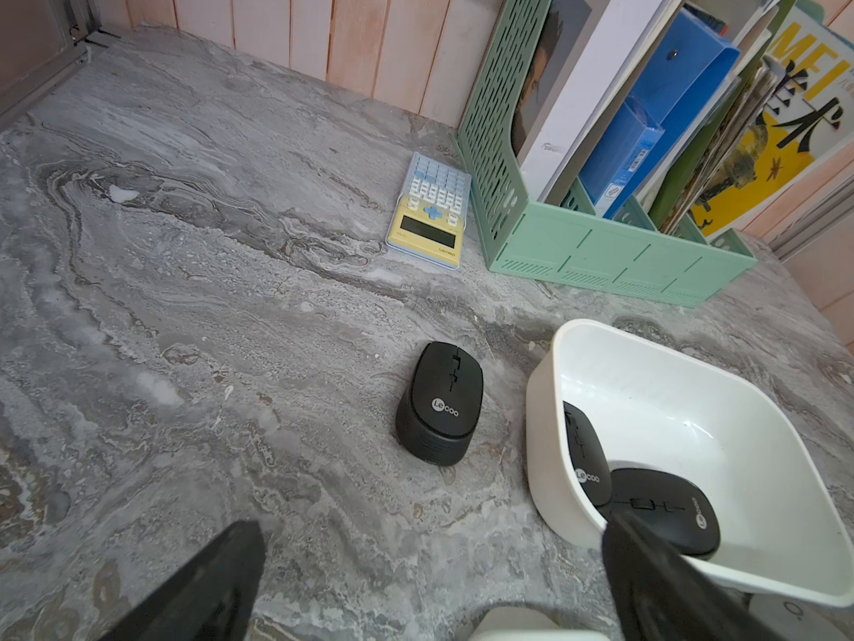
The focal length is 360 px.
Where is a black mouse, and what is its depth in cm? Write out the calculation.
Pixel: (584, 443)
Endpoints: (572, 404), (601, 505)
Size in the image = sqrt((601 - 572)**2 + (505 - 404)**2) = 105 px
True size ~ 7.4 cm
Distance = focal length * true size / size in the image = 360 * 7.4 / 105 = 25.4 cm
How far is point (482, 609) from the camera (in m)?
0.220
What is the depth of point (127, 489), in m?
0.199
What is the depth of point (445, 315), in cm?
34.0
